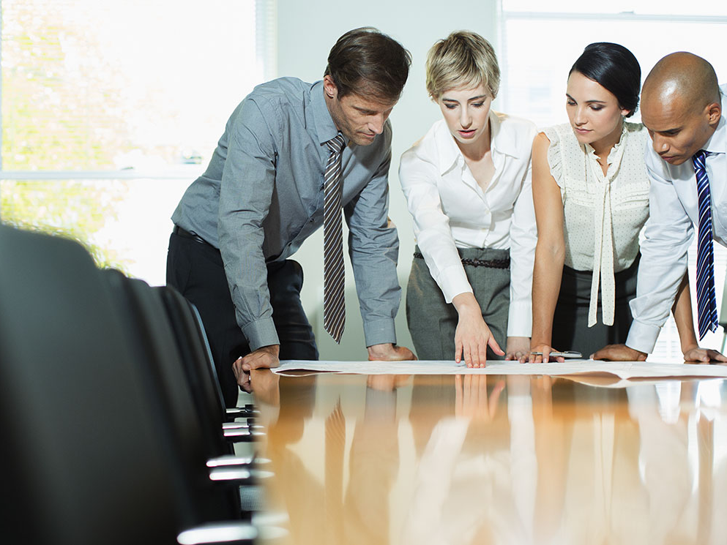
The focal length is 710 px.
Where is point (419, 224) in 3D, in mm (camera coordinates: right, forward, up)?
(180, 2289, 152)

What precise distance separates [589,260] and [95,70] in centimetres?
304

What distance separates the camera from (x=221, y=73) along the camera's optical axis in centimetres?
412

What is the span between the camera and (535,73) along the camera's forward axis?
4293 millimetres

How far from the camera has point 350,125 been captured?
199cm

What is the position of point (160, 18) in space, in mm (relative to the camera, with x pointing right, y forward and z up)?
(-1182, 4128, 1481)

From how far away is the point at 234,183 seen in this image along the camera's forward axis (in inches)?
73.5

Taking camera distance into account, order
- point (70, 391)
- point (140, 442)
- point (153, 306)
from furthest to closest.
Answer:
point (153, 306) > point (140, 442) > point (70, 391)

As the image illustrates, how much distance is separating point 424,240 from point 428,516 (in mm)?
1815

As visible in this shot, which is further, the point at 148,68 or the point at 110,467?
the point at 148,68

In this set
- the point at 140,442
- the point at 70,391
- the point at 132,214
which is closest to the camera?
the point at 70,391

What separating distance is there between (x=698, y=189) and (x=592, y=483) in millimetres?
1718

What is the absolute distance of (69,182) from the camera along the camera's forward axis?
13.5 feet

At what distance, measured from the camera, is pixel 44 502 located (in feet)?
1.21

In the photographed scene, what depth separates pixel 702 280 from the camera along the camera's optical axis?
2054 mm

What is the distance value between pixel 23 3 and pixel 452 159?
10.1ft

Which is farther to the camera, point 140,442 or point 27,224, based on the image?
point 140,442

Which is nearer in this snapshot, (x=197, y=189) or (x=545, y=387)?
(x=545, y=387)

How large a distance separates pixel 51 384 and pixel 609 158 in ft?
7.37

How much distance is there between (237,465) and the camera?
3.76 feet

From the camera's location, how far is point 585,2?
4420 mm

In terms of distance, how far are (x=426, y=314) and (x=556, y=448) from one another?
189 cm

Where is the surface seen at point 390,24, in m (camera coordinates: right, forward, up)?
(0.15, 4.09, 1.42)
